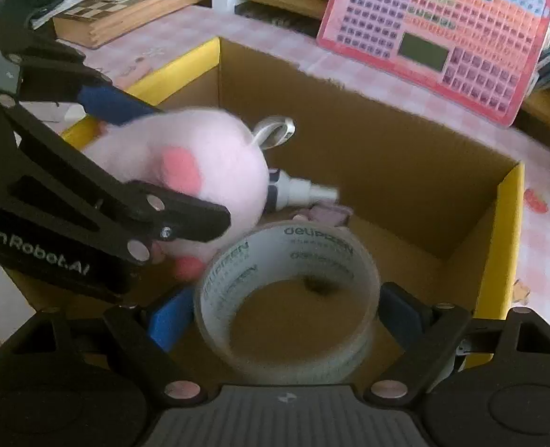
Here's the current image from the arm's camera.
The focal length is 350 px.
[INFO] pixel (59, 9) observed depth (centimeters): 49.2
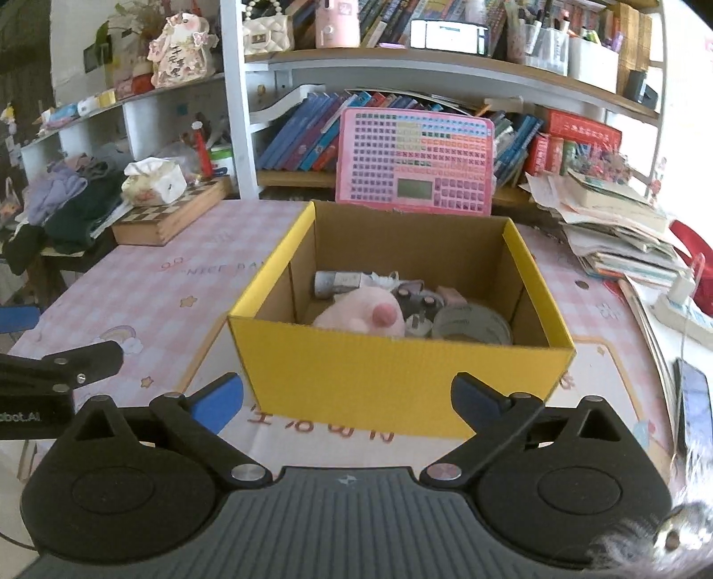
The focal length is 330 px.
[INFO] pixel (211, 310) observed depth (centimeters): 40.5
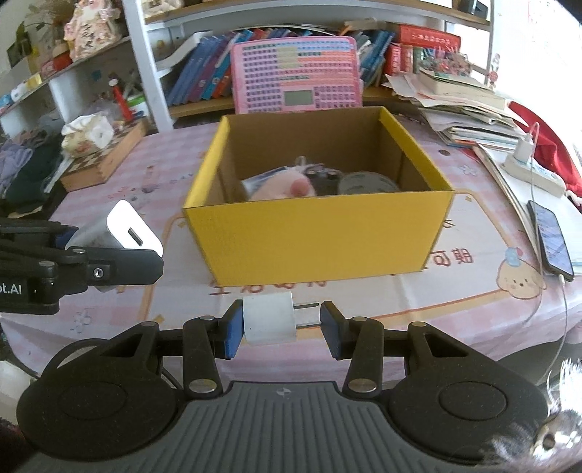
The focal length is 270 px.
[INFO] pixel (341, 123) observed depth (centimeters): 36.6
